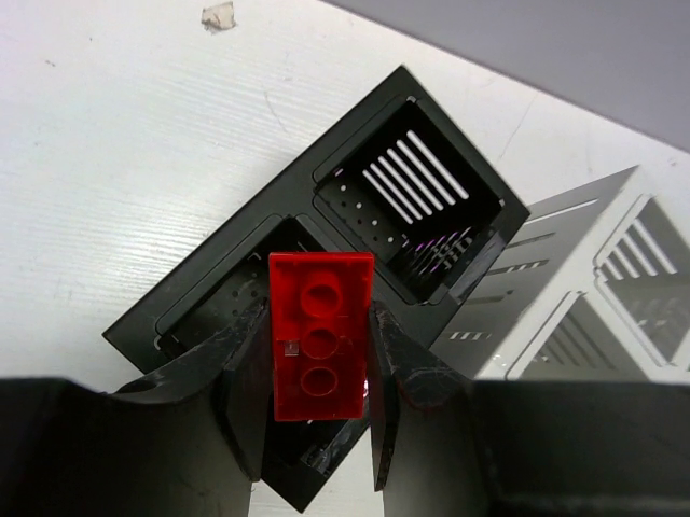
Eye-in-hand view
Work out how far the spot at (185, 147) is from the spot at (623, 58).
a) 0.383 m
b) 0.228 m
a)
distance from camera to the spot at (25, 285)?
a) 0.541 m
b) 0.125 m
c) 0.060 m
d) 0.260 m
d)
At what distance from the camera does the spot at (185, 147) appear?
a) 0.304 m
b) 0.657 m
a)
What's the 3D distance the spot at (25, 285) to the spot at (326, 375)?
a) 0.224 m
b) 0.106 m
a)
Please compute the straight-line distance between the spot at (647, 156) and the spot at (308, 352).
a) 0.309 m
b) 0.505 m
b)
